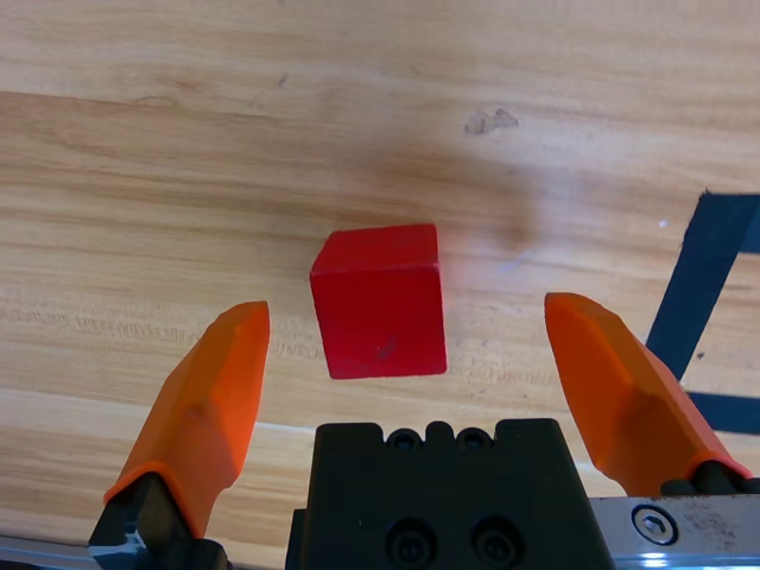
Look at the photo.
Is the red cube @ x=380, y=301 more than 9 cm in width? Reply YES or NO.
NO.
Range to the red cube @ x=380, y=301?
144 mm from the camera.
